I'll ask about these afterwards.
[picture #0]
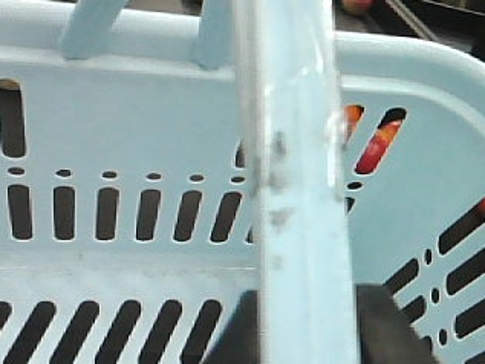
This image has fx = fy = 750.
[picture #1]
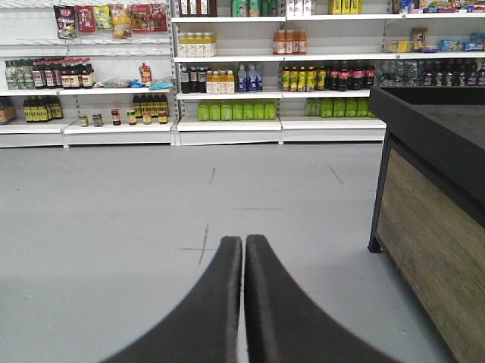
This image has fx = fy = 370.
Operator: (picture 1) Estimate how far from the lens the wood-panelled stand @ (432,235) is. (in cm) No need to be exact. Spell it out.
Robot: one hundred nineteen centimetres
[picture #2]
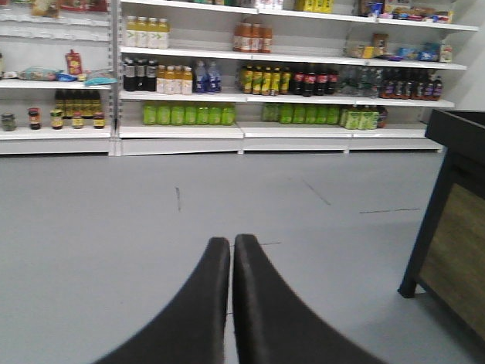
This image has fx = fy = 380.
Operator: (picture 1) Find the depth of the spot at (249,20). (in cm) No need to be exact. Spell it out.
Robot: two hundred ninety-one centimetres
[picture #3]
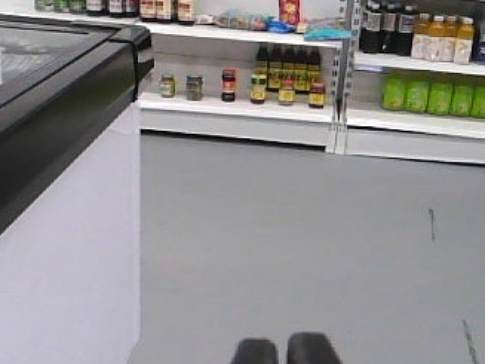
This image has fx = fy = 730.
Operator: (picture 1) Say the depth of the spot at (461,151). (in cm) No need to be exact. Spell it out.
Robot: ninety-two centimetres
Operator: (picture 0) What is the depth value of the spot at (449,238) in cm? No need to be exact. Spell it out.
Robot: twenty-nine centimetres
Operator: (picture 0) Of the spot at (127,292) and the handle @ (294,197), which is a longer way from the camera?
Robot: the spot at (127,292)
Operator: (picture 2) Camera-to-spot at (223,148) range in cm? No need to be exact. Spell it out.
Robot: two hundred eighty-two centimetres
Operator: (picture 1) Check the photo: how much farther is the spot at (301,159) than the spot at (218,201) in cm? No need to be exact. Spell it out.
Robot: sixty-five centimetres
